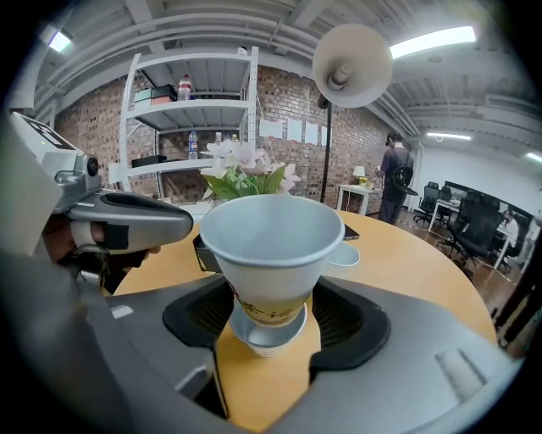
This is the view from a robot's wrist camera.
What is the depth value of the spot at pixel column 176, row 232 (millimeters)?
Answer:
Around 97 millimeters
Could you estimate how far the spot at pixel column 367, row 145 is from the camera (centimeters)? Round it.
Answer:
Around 201 centimeters
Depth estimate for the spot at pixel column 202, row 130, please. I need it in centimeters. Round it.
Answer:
Around 113 centimeters
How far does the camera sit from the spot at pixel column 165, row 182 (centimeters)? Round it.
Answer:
Around 115 centimeters
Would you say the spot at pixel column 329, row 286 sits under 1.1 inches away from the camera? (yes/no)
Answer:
No
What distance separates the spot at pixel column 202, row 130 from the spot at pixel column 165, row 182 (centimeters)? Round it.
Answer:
Around 70 centimeters
